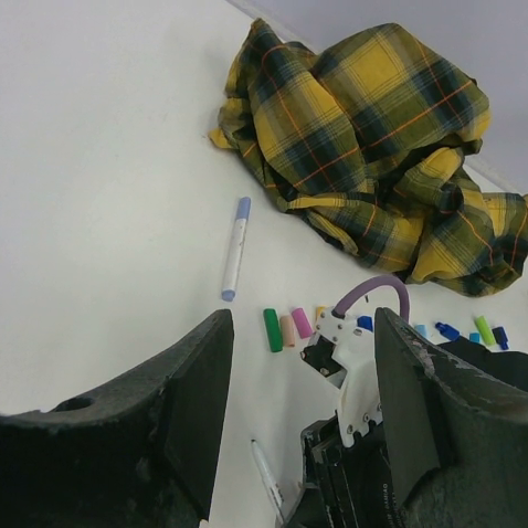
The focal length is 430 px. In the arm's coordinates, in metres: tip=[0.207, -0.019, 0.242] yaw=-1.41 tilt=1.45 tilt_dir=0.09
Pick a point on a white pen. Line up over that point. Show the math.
White pen: at (244, 202)
Where the gripper would land: (139, 430)
Error right in the image ≈ 0.061 m
Error up in the image ≈ 0.236 m
Image right, in the arm's axes = (cos(yaw), sin(yaw)) = (cos(-1.41), sin(-1.41)) = (0.160, -0.987)
Image up, in the arm's axes = (-sin(yaw), cos(yaw)) = (0.987, 0.160)
Move = error right · image right + error up · image up = 0.061 · (0.160, -0.987) + 0.236 · (0.987, 0.160) = (0.243, -0.022) m
Target = tip + move = (0.207, -0.019) + (0.243, -0.022) = (0.450, -0.041) m
Distance to move = √(0.243² + (-0.022)²) = 0.244 m
Lined up before moving (within 0.02 m)? 0.244 ≥ 0.02, so no
